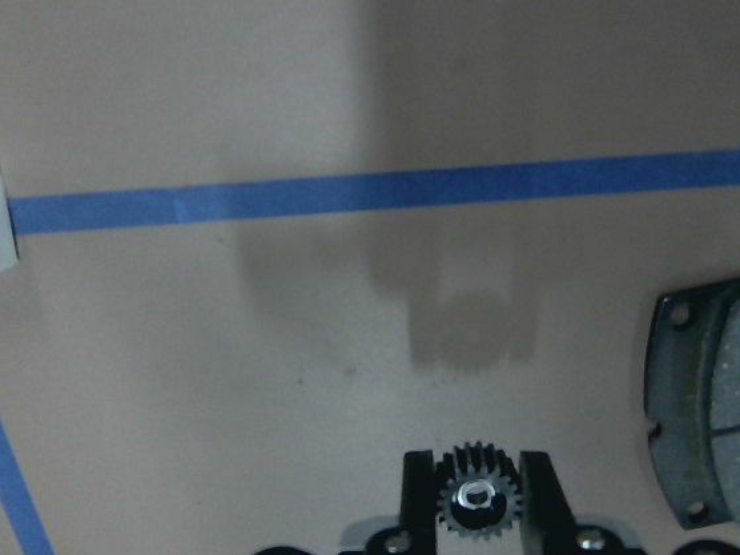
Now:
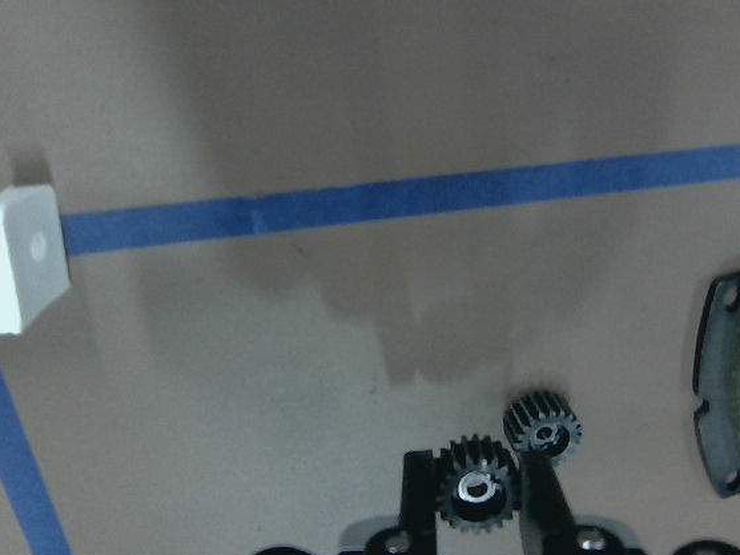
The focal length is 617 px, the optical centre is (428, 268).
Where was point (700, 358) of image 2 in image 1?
[646, 378]
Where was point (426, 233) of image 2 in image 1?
[344, 231]
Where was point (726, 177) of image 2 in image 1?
[667, 187]
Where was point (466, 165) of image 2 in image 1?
[380, 166]
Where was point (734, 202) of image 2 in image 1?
[678, 215]
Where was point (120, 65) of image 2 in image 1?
[52, 66]
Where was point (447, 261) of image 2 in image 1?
[367, 260]
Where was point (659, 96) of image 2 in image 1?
[583, 100]
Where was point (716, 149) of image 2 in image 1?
[654, 157]
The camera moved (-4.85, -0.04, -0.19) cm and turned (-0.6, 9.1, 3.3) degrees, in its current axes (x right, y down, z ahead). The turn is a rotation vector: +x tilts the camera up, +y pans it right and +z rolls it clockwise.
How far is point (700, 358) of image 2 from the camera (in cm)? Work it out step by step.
Same point in image 1: (646, 378)
Lens distortion: small
With the camera's turn undone = (646, 378) rotated by (0.6, -9.1, -3.3) degrees = (546, 357)
Shift in x = 546 - 700 = -154 px
Pixels from centre = 546 - 428 = 118 px
Depth = (focal length · move right - pixels from centre · move ahead) / shift = (617 · (-4.85) - 118 · (-0.19)) / (-154) = (-2992.45 - (-22.42)) / (-154) = -2970.03 / (-154) = 19.3 cm
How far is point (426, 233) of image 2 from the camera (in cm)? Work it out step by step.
Same point in image 1: (344, 231)
Lens distortion: small
With the camera's turn undone = (344, 231) rotated by (0.6, -9.1, -3.3) degrees = (239, 231)
Shift in x = 239 - 426 = -187 px
Pixels from centre = 239 - 428 = -189 px
Depth = (focal length · move right - pixels from centre · move ahead) / shift = (617 · (-4.85) - (-189) · (-0.19)) / (-187) = (-2992.45 - 35.91) / (-187) = -3028.36 / (-187) = 16.2 cm
